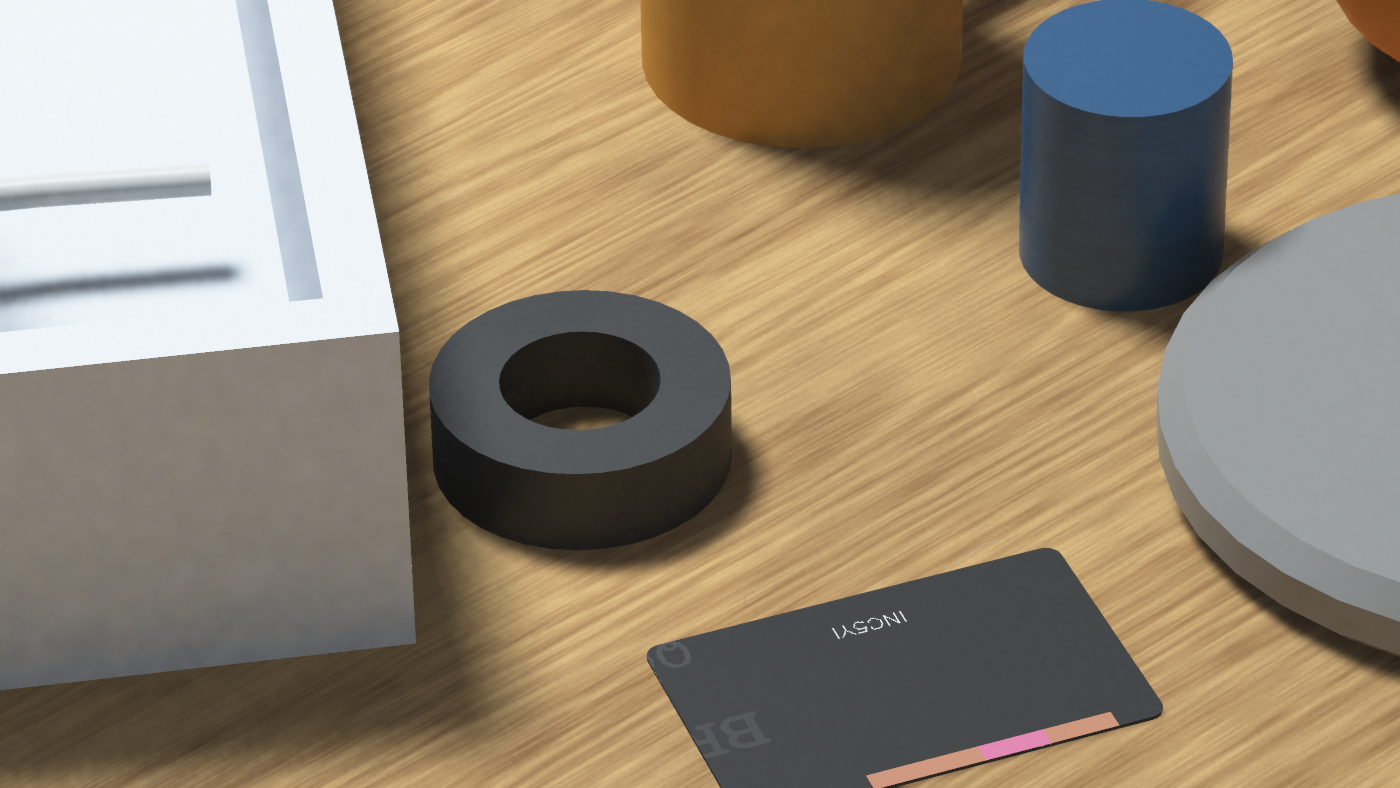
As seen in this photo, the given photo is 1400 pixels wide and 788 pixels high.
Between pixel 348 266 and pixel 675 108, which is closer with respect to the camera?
pixel 348 266

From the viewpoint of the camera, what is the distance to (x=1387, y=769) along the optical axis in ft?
3.678

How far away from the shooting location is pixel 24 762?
1.128 meters

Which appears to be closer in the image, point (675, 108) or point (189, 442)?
point (189, 442)

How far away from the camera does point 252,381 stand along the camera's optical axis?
1109 millimetres

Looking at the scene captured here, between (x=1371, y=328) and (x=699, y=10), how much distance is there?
16.6 cm

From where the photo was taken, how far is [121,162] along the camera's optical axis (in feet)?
4.186

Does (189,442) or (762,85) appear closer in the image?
(189,442)

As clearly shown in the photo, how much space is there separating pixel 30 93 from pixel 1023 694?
0.941 feet

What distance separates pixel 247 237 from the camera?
1.254 m

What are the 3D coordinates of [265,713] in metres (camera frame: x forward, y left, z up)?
(1.138, 0.082, -0.060)

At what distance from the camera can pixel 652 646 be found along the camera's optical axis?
1152 millimetres

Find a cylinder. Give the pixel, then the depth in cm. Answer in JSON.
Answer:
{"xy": [1124, 154], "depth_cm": 121.0}

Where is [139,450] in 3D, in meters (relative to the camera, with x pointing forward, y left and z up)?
(1.115, 0.104, -0.010)

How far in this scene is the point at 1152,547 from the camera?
3.851ft

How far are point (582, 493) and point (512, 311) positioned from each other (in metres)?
0.055

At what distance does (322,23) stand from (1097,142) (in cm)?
15.8

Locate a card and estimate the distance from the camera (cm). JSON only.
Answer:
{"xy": [906, 680], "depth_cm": 114.2}

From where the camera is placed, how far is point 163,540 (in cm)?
112.9
